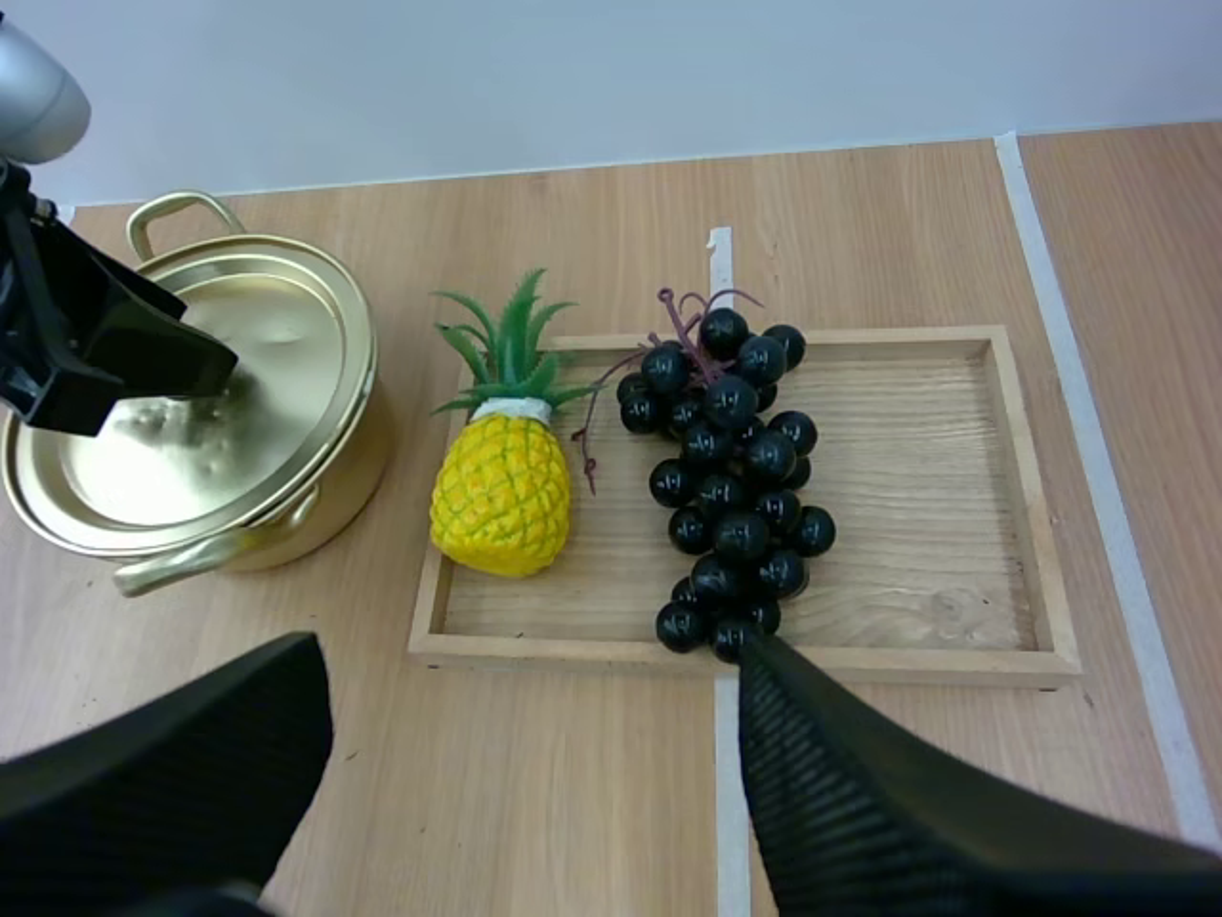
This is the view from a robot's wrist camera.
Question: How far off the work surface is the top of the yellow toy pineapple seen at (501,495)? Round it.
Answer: 7 cm

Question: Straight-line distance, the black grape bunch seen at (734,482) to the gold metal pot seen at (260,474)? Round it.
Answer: 19 cm

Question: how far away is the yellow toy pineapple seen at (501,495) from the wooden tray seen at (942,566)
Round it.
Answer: 19 cm

